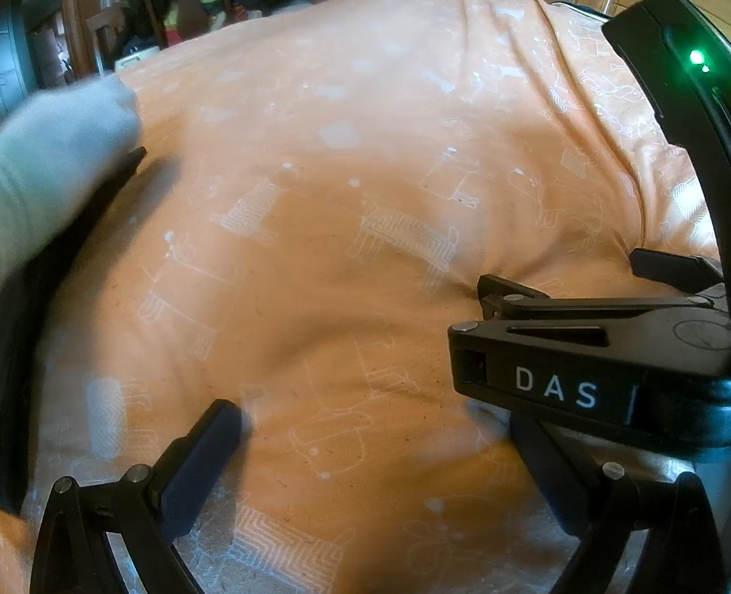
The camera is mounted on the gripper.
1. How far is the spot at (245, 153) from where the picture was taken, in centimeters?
Around 18.2 cm.
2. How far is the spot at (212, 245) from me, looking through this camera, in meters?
Around 0.133 m.
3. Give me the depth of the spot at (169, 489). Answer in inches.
Around 2.0 in.
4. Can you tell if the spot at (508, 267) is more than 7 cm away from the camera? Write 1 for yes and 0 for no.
1
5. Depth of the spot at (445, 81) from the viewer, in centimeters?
Around 24.3 cm.
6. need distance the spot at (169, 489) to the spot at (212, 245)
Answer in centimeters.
Around 10.8 cm.
